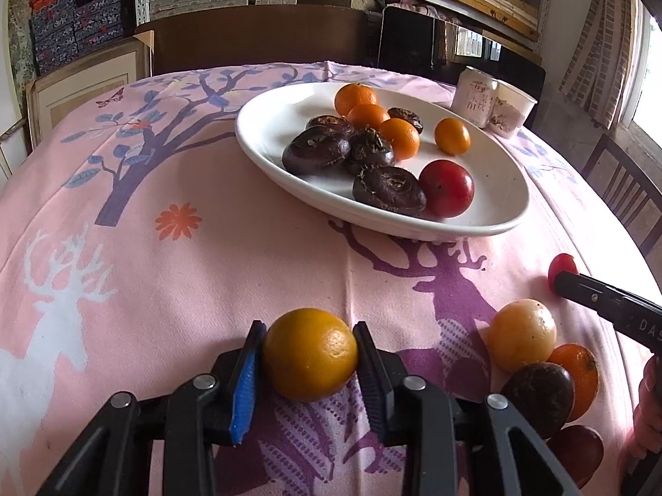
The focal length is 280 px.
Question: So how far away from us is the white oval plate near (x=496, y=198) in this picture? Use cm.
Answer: 20.0 cm

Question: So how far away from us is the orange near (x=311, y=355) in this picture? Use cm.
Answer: 9.0 cm

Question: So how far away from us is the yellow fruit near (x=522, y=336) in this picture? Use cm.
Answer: 10.5 cm

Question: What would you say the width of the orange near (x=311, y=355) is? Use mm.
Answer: 34 mm

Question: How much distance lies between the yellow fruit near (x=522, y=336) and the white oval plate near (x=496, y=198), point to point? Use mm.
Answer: 143 mm

